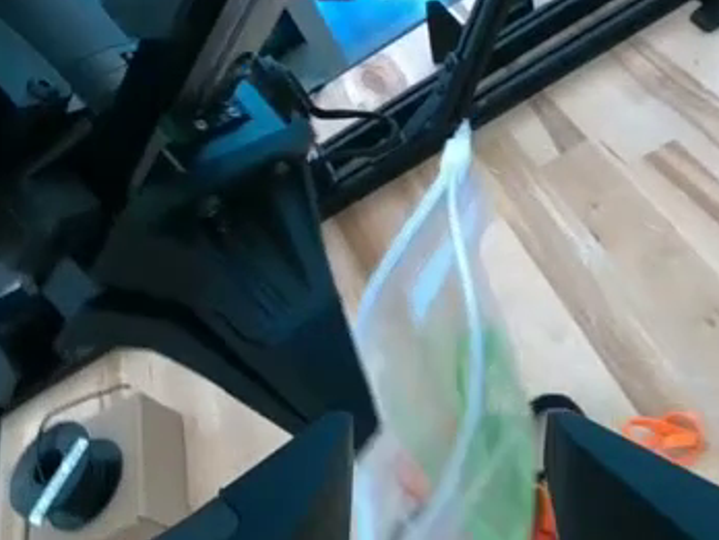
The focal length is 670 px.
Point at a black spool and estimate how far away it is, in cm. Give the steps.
Location: (85, 493)
Endpoints: (22, 456), (109, 499)
Size in the image = sqrt((109 - 22)**2 + (499 - 456)**2) = 97 px
Real size ~ 6.8 cm
Distance from the camera = focal length * real size / size in the image = 670 * 6.8 / 97 = 47.0 cm
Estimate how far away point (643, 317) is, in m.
0.417
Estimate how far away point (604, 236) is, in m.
0.458
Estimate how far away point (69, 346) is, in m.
0.162
